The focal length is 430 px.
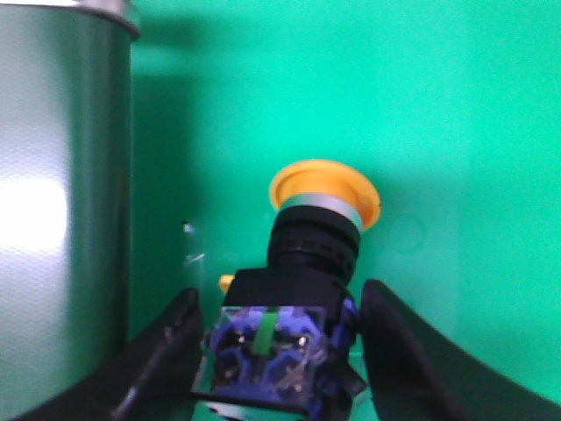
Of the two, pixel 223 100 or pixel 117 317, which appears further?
pixel 223 100

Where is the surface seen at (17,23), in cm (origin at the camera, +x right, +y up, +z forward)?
(-5.8, 3.9, 9.3)

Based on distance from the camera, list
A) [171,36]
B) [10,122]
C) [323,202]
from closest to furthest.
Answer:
1. [10,122]
2. [323,202]
3. [171,36]

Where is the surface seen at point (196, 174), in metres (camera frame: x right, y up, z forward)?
(-0.032, 0.010, 0.159)

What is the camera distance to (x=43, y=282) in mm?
100

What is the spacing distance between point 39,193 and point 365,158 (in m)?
0.11

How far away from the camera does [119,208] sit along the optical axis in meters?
0.12

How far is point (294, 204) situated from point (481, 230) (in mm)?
87

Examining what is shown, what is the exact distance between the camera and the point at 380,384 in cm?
10.2

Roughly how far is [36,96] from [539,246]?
178 mm

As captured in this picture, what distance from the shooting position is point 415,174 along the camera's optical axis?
16.7 cm

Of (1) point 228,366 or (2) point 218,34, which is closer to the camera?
(1) point 228,366

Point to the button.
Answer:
[226, 282]

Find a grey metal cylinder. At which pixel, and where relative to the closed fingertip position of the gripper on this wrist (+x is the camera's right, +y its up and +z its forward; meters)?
(62, 210), offset (-0.053, 0.030, -0.015)

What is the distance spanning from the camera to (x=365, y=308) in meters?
0.11

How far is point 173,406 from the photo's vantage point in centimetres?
8.7

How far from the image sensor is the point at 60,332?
102 mm

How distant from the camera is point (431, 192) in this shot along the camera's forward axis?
16.7 centimetres

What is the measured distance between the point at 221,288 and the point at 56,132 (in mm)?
79
